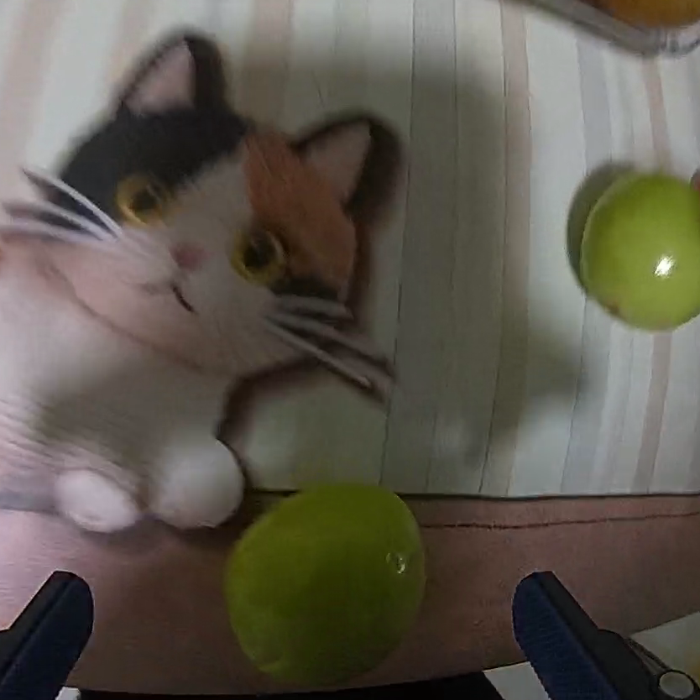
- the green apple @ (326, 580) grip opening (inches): 2
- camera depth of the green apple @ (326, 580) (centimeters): 12
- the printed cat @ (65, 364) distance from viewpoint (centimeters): 14
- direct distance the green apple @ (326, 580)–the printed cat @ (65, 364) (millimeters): 97
